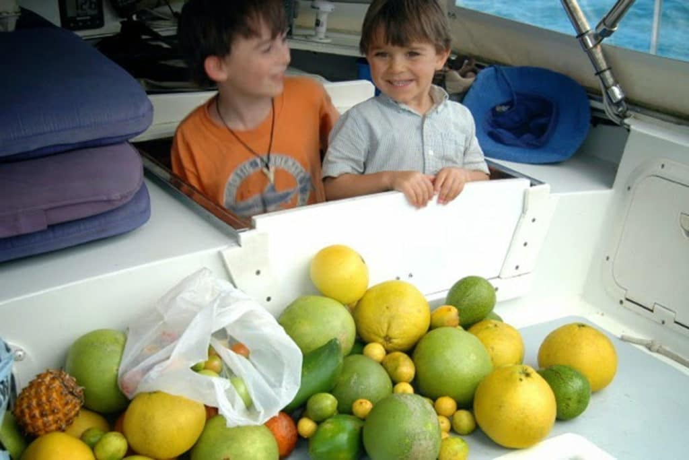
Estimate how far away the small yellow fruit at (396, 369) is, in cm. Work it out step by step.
Edges: (382, 366), (415, 366)
Real size ≈ 5.1 cm
Apparent size = 415 − 382 = 33 px
Focal length ≈ 680 px
Distance from the camera = focal length × real size / apparent size = 680 × 5.1 / 33 = 105.1 cm
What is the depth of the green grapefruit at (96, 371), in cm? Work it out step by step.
Edges: (103, 328), (103, 414)
Real size ≈ 11.8 cm
Apparent size = 414 − 328 = 86 px
Distance from the camera = focal length × real size / apparent size = 680 × 11.8 / 86 = 93.3 cm
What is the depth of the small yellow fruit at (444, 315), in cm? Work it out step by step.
Edges: (430, 317), (459, 317)
Real size ≈ 4.8 cm
Apparent size = 459 − 430 = 29 px
Distance from the camera = focal length × real size / apparent size = 680 × 4.8 / 29 = 112.6 cm
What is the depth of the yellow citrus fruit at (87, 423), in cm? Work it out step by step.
Edges: (66, 428), (110, 428)
Real size ≈ 5.9 cm
Apparent size = 110 − 66 = 44 px
Distance from the camera = focal length × real size / apparent size = 680 × 5.9 / 44 = 91.2 cm
